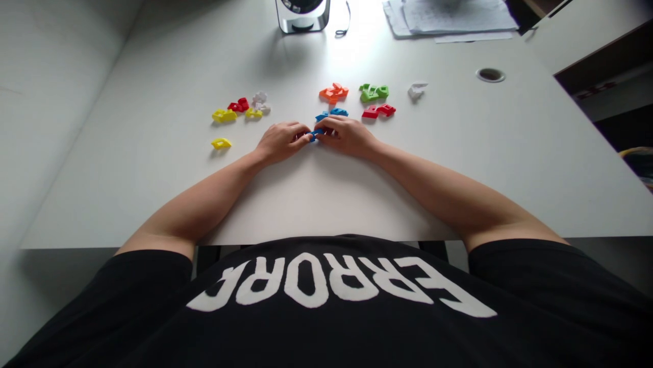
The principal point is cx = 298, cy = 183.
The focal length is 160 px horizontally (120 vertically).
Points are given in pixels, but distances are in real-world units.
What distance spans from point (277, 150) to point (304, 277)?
26.8 cm

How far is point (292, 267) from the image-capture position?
0.756 feet

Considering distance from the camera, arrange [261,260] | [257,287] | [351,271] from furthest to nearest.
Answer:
[261,260] > [351,271] > [257,287]

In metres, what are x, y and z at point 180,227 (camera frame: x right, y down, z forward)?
(-0.187, 0.092, 0.252)

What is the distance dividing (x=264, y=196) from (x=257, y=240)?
0.107 meters

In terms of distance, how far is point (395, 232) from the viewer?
28.5 cm

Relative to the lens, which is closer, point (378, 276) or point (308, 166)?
point (378, 276)

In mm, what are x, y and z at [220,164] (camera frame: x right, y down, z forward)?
(-177, -55, 362)

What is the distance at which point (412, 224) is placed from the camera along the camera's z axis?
29.1cm

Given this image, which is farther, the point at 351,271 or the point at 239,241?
the point at 239,241

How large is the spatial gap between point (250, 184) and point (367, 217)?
0.241 meters

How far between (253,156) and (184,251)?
0.757 feet

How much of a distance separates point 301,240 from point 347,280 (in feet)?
0.369

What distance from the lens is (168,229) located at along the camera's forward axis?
24.3cm

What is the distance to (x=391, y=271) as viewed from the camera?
22.0cm

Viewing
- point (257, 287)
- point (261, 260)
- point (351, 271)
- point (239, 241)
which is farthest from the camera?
point (239, 241)

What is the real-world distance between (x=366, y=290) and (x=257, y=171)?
0.924 feet

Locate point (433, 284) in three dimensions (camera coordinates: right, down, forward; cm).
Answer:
(16.3, 16.2, 19.1)

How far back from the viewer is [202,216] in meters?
0.268

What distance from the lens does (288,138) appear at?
0.304 meters

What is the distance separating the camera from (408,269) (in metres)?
0.222

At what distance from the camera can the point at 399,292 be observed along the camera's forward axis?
0.164 metres
